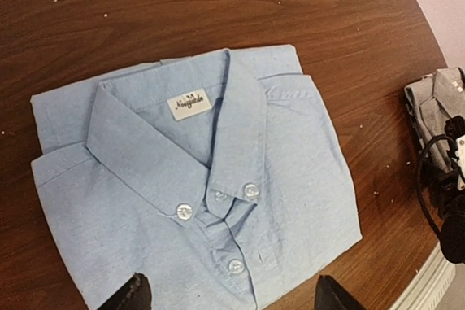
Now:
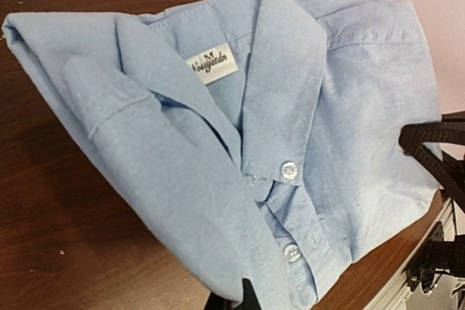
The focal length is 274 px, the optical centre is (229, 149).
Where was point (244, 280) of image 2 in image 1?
moved
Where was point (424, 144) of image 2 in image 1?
moved
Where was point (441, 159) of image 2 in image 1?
moved
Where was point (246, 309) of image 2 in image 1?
on the gripper
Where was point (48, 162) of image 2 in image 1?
hidden
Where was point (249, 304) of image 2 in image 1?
on the gripper
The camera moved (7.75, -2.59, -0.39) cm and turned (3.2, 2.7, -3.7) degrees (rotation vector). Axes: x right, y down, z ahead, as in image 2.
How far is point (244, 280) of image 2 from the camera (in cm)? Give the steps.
Match in image 1: it moved, so can't triangulate
Estimated depth ≈ 8.7 cm
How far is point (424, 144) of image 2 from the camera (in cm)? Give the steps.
Match in image 1: it moved, so can't triangulate
Estimated depth ≈ 14.9 cm
